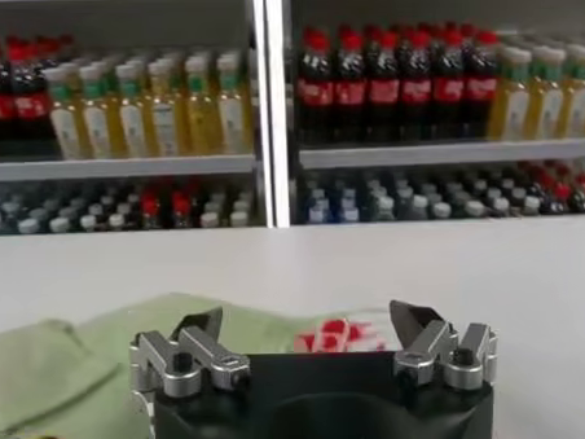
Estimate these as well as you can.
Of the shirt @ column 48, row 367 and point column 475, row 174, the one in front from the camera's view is the shirt @ column 48, row 367.
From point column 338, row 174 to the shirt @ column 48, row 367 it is 1017 millimetres.
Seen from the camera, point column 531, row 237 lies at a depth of 403 millimetres.
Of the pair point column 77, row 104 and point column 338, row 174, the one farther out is point column 338, row 174.
